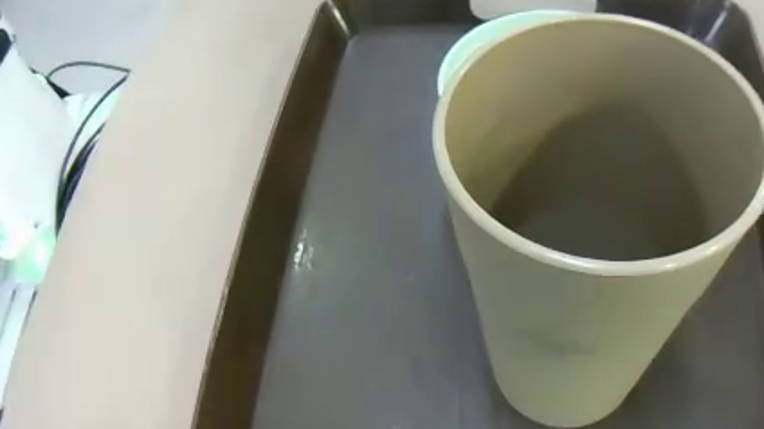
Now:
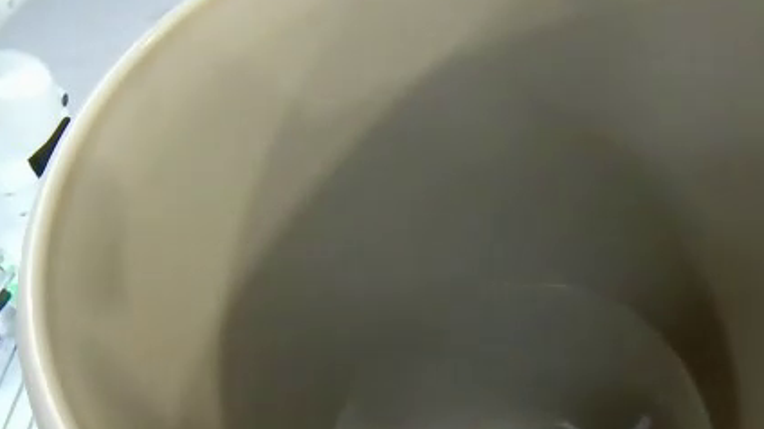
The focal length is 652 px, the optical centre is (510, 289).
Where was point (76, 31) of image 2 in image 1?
[55, 51]
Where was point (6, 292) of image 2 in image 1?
out of view
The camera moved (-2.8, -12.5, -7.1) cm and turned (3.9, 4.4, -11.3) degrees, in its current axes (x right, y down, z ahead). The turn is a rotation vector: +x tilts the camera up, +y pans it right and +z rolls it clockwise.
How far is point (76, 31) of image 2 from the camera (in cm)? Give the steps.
In image 1: (55, 51)
Lens distortion: too large to triangulate
Estimated depth ≈ 181.8 cm
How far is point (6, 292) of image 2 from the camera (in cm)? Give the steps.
In image 1: out of view, so can't triangulate
Estimated depth ≈ 50.2 cm
